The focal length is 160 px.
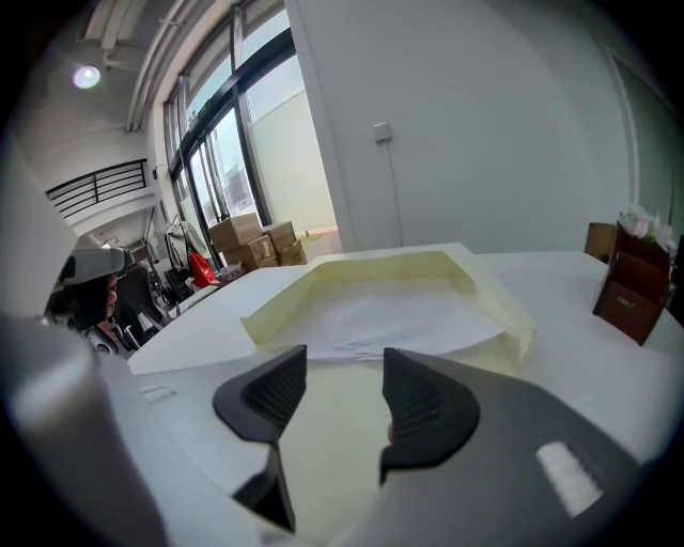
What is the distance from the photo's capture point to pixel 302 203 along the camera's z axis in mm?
1397

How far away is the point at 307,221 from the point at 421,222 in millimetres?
1028

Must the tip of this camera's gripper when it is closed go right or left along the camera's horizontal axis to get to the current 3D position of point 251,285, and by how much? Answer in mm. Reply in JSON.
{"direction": "left", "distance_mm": 301}

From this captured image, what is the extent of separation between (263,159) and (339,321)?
5.875ft

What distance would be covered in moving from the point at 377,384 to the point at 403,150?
94.2 cm

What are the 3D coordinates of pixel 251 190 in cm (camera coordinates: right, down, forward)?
(-97.9, -82.2, 145.8)

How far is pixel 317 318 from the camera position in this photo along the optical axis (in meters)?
0.24

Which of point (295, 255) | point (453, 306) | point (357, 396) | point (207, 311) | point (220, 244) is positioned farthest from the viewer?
point (295, 255)

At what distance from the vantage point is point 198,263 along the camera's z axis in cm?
197.4

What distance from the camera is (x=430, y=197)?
746 millimetres

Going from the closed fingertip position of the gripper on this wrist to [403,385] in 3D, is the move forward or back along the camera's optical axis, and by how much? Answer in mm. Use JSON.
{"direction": "back", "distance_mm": 37}

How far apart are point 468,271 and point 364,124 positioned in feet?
3.02

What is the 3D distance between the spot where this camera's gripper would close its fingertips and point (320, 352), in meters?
0.10

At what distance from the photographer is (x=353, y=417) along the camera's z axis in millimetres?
111

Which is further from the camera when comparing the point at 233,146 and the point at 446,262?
the point at 233,146

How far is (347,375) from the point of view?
15.1 cm

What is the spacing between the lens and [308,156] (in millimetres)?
1182

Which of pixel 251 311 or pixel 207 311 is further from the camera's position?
pixel 207 311

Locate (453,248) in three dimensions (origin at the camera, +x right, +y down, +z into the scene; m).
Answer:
(0.191, -0.036, 0.252)

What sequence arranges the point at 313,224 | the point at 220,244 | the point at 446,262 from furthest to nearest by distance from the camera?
1. the point at 313,224
2. the point at 220,244
3. the point at 446,262

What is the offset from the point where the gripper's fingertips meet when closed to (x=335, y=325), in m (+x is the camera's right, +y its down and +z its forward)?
(-0.008, 0.029, 0.120)

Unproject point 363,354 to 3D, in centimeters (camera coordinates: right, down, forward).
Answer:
(2.2, 9.8, 17.3)

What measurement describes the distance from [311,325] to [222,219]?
237.7cm

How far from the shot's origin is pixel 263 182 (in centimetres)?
143.9

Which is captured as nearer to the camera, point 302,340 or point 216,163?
point 302,340

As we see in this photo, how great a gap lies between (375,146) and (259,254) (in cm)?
91.9

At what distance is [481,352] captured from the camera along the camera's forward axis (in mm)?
126
